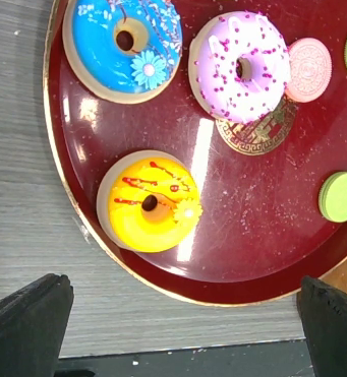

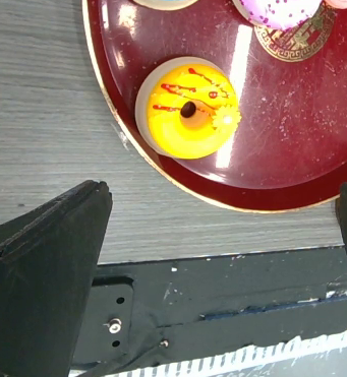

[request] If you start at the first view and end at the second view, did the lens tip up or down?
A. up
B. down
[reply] B
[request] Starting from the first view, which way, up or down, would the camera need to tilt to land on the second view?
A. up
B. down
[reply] B
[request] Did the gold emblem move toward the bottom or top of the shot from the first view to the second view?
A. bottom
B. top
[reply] B
